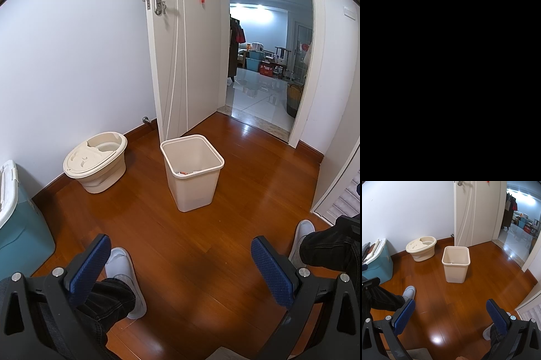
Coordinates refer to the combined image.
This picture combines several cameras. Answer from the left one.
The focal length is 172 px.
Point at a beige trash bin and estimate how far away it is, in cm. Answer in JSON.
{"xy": [193, 177], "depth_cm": 60.0}
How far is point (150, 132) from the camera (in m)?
1.241
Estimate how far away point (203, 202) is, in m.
0.767
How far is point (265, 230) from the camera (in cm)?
70.4
